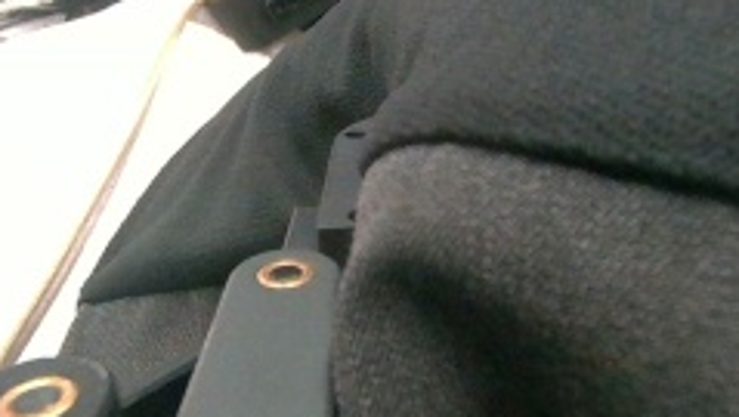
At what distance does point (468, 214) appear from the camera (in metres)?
0.062

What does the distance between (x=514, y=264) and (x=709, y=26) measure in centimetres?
2.7

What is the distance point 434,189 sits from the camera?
6.5cm

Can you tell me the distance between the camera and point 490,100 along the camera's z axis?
64 mm

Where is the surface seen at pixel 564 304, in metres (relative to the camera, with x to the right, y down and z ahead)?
(0.017, 0.008, 0.058)

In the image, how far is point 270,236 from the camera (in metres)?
0.131

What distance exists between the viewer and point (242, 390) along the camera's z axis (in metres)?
0.069

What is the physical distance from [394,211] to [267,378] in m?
0.022

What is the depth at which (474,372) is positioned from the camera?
0.208 ft

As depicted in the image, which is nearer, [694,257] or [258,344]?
[694,257]

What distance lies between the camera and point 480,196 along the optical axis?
0.062 metres

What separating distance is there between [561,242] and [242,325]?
39 mm

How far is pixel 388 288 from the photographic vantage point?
2.64 inches

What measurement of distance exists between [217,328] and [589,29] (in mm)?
52

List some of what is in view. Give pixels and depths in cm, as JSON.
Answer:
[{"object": "black garment", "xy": [657, 20], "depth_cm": 5.9}]

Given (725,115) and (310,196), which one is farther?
(310,196)

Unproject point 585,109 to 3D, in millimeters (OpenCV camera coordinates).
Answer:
(19, -9, 58)
